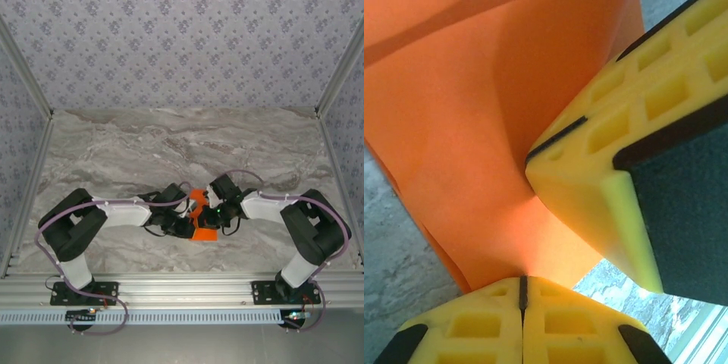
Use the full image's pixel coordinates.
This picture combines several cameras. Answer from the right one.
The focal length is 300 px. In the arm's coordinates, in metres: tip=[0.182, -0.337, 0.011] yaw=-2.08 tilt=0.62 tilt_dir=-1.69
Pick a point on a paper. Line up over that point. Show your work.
Paper: at (461, 136)
Where the gripper would land: (518, 291)
Gap right in the picture ≈ -0.017 m
Gap up in the picture ≈ 0.050 m
Picture right, in the arm's axes = (cos(yaw), sin(yaw)) = (cos(-2.08), sin(-2.08)) = (-0.487, -0.873)
Picture up, in the arm's axes = (-sin(yaw), cos(yaw)) = (0.873, -0.487)
Move = gap right × picture right + gap up × picture up = -0.017 × (-0.487, -0.873) + 0.050 × (0.873, -0.487) = (0.052, -0.010) m
New position = tip + move = (0.182, -0.337) + (0.052, -0.010) = (0.234, -0.347) m
Length of the move = √(0.052² + (-0.010)²) = 0.053 m
Lined up before the move (within 0.02 m)? 0.053 ≥ 0.02, so no
